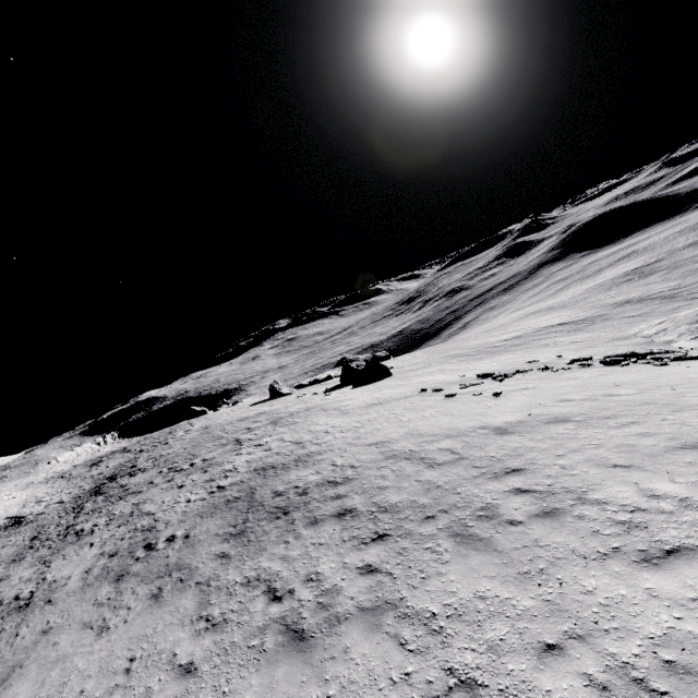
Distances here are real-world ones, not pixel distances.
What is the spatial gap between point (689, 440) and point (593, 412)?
3.69 meters

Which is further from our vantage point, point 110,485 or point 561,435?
point 110,485

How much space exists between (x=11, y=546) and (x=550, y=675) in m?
34.4

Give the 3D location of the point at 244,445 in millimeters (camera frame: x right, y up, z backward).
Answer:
(-7139, -6616, -23922)

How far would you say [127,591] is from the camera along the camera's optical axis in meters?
11.4

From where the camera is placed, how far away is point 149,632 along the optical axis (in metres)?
8.85

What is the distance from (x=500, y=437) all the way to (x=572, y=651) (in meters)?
7.91

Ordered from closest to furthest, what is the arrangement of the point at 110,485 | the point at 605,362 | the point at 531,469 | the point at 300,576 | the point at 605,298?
1. the point at 300,576
2. the point at 531,469
3. the point at 605,362
4. the point at 110,485
5. the point at 605,298

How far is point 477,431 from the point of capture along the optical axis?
533 inches

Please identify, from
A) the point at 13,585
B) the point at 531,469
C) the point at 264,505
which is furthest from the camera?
the point at 13,585

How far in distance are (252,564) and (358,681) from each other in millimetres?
5395

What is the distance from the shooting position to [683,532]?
19.4 feet

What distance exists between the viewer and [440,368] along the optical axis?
3669 centimetres

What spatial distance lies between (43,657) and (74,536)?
13.1 metres

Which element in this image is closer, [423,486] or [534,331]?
[423,486]

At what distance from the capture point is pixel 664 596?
5020 millimetres

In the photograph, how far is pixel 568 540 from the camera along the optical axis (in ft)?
21.9

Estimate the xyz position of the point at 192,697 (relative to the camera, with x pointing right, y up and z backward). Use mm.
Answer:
(-2894, -6443, -6453)

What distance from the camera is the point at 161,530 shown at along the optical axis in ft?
50.3

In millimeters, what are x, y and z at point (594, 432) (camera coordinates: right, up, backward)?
(7427, -2519, -10539)

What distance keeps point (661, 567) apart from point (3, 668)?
54.7 feet

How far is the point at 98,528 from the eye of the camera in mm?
19734
